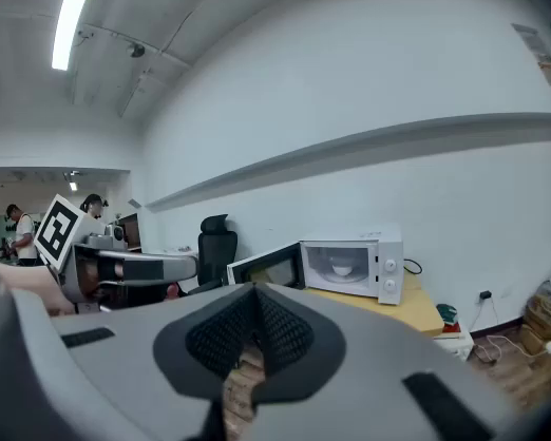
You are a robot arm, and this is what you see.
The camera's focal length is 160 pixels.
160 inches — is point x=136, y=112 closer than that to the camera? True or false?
True.

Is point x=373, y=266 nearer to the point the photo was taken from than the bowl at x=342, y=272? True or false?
True.

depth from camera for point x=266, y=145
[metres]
1.066

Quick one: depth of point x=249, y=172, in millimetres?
1360

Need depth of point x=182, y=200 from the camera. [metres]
1.912

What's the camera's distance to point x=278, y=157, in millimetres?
1091

